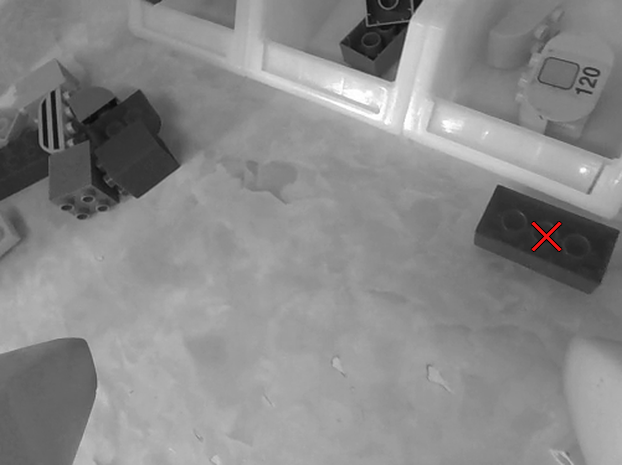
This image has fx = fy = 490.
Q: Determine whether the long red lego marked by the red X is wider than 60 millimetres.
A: no
